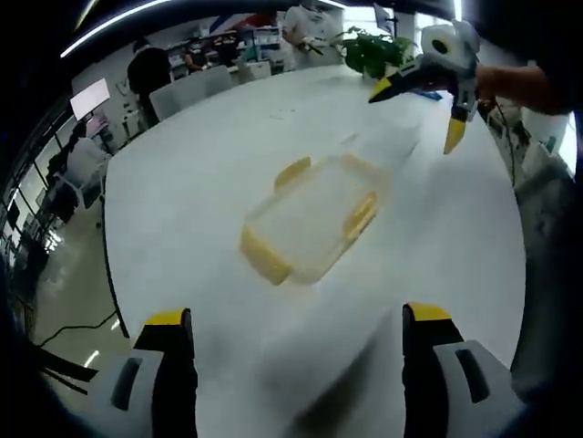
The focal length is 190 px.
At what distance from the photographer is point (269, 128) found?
1.221ft

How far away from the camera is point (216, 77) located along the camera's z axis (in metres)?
0.734

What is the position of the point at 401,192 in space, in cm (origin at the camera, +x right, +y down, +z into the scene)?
(13.9, -3.5, 23.1)

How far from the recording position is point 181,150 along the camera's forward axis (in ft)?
1.202

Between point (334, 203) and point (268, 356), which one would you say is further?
point (334, 203)

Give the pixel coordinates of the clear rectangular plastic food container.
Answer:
(314, 218)

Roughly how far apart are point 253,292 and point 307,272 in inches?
2.08

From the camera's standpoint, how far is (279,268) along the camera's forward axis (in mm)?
177

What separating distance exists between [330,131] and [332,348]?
13.71 inches

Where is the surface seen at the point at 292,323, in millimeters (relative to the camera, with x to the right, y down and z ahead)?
(-4, 87, 145)

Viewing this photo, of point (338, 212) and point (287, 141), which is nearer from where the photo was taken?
point (338, 212)

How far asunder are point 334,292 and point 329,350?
0.053 meters

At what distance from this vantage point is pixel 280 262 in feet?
0.588

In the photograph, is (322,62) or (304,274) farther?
(322,62)

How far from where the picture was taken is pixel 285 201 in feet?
0.759

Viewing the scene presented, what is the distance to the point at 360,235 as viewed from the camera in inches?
7.69

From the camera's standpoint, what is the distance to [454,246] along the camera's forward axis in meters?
0.172

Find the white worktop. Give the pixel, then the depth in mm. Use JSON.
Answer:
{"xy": [199, 182], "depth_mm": 274}

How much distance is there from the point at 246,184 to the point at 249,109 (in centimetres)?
34.8
